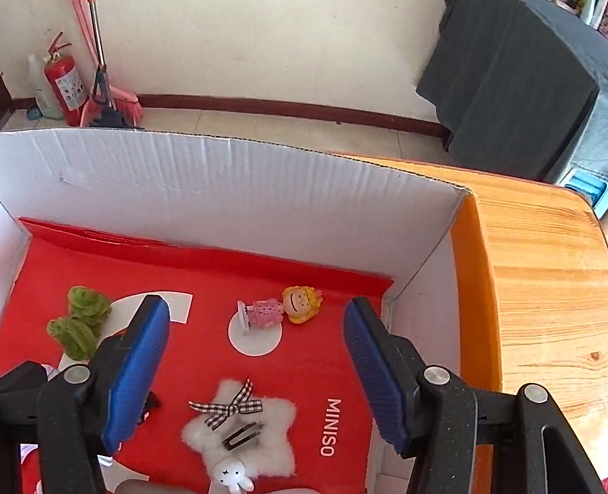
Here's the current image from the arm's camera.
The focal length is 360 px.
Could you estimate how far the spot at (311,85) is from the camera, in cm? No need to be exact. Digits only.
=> 121
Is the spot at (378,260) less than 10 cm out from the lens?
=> No.
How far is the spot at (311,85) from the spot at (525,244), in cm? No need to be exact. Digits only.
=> 111
